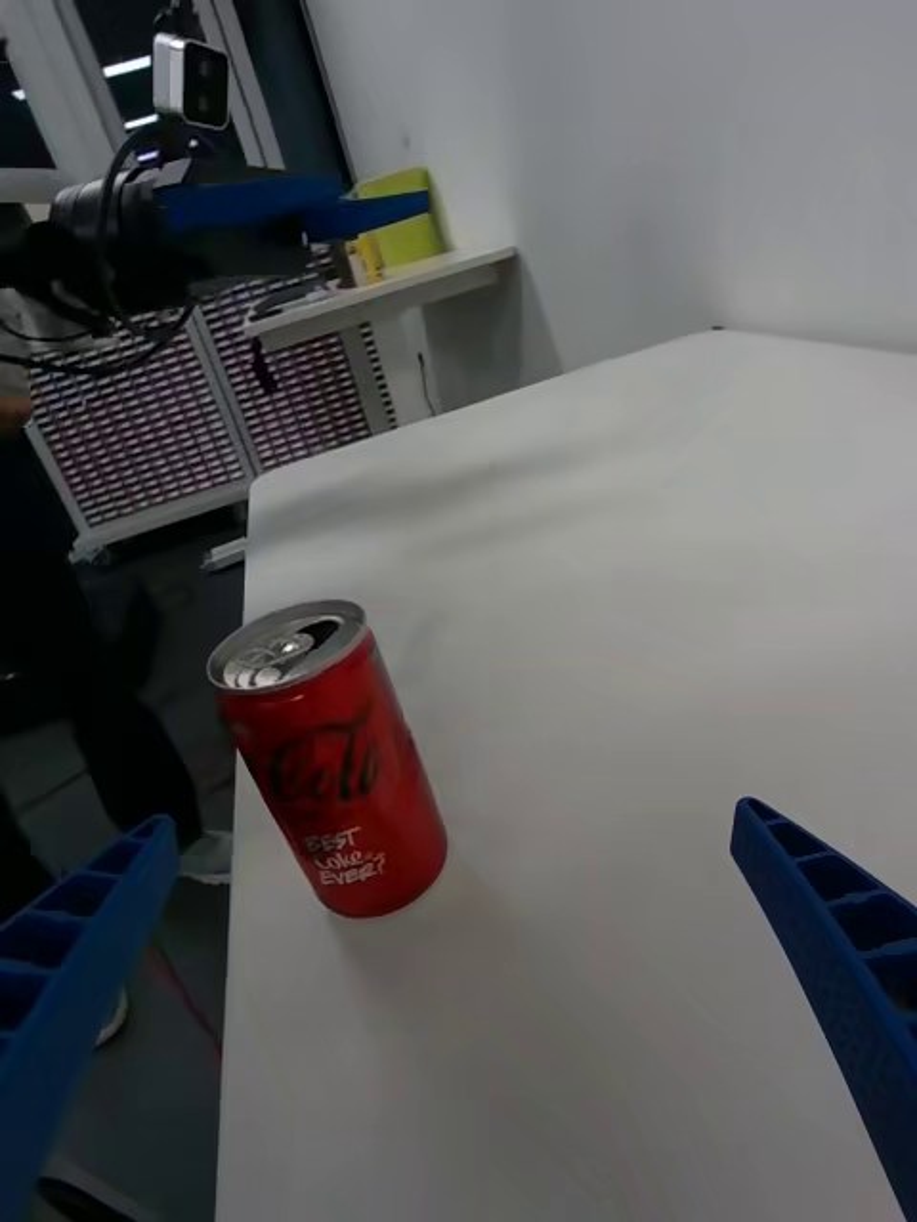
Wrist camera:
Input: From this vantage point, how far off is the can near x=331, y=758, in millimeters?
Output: Approximately 226 mm.
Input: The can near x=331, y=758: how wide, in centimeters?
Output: I'd put it at 5.1 cm.
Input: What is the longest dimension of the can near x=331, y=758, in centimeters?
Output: Roughly 11.1 cm at its longest.
